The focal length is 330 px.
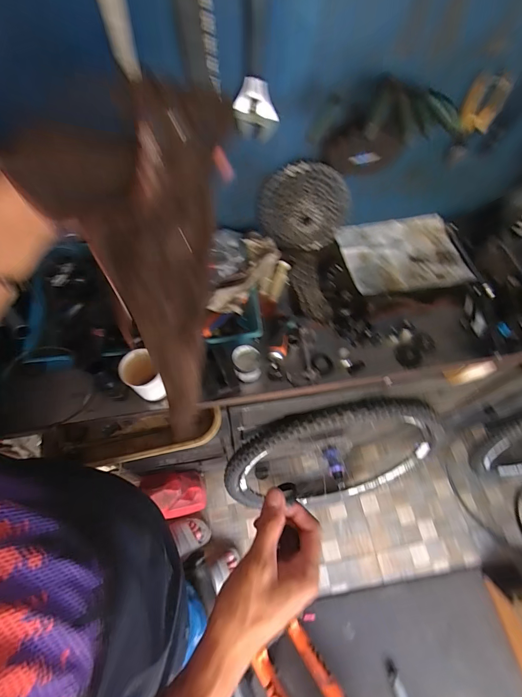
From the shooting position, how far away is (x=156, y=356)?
0.314 metres

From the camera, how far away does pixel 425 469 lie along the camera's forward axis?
1.444m

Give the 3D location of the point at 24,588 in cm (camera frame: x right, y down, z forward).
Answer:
(-16.4, 16.6, 22.8)

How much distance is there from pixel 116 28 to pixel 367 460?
151.2 cm

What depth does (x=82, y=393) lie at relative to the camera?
0.627 m

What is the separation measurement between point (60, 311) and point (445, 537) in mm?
1548

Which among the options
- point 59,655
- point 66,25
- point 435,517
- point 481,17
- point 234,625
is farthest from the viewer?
point 435,517

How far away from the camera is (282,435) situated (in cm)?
84.6

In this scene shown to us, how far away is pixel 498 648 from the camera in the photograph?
117.0 centimetres

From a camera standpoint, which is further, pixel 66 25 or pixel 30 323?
pixel 30 323

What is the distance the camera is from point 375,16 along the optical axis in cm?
56.9

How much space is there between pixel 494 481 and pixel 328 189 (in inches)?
53.74

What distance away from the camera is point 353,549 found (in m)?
1.300

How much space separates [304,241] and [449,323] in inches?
14.74

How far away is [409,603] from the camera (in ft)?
3.867

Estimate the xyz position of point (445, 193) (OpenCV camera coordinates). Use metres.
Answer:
(0.461, -0.387, 0.826)

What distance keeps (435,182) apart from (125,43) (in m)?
0.670

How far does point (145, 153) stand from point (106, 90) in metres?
0.461

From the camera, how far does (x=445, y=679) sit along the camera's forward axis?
1.112 m

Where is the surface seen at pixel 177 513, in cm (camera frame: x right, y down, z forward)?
(-30.7, 60.8, 121.4)

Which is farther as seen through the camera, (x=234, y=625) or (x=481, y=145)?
(x=481, y=145)

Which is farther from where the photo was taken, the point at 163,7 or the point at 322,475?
the point at 322,475

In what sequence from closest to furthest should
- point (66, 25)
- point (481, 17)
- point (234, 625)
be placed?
1. point (234, 625)
2. point (66, 25)
3. point (481, 17)
